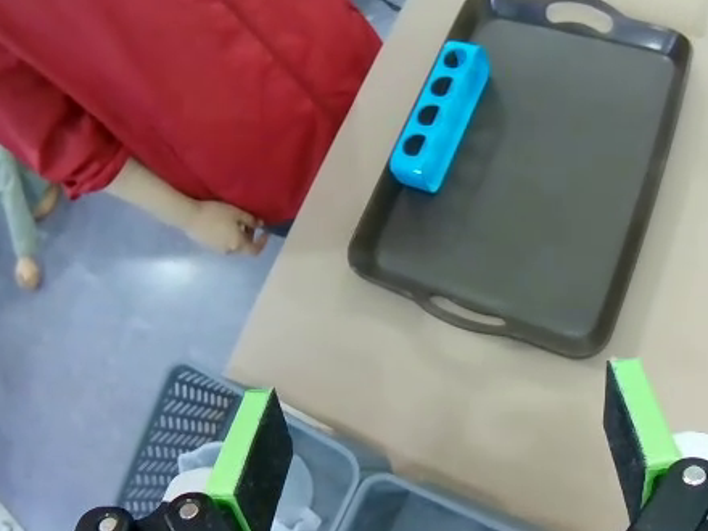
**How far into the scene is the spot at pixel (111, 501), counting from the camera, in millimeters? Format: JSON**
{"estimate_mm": 1775}

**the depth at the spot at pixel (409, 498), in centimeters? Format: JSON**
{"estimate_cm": 55.2}

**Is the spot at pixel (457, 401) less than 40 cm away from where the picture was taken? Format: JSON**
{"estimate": false}

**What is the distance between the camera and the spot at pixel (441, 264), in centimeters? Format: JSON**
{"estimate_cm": 61.3}

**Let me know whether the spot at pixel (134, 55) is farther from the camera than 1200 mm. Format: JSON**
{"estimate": false}

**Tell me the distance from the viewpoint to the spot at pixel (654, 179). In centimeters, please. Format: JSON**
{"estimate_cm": 52.8}

